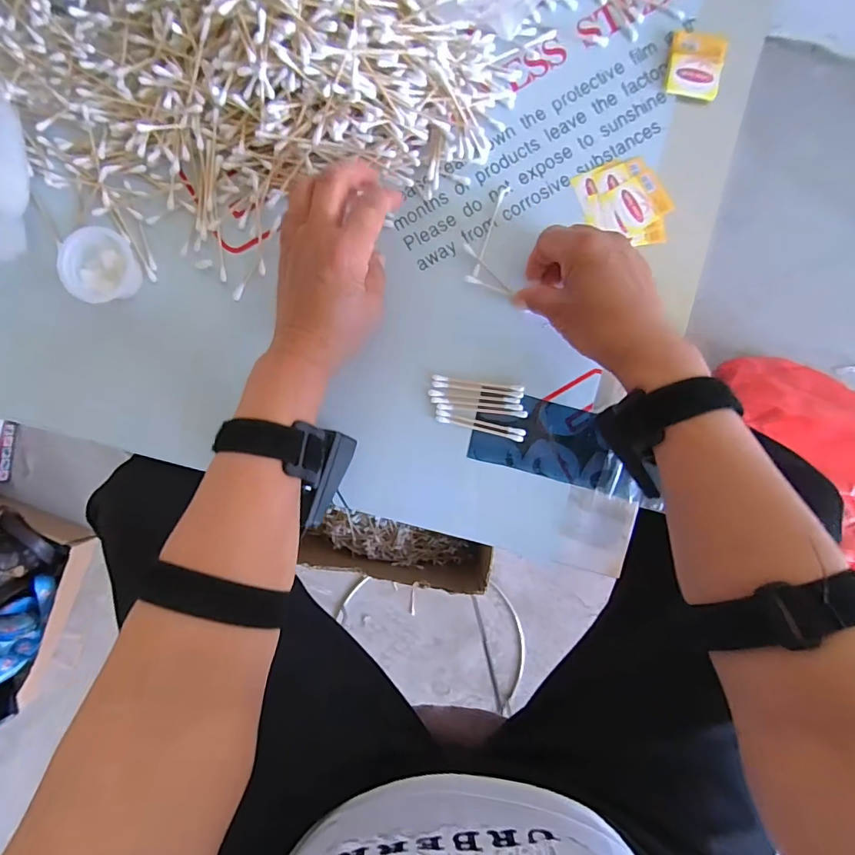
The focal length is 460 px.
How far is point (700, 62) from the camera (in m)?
0.356
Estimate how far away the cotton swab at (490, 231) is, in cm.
36.6
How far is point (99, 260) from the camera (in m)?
0.333
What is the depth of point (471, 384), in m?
0.365
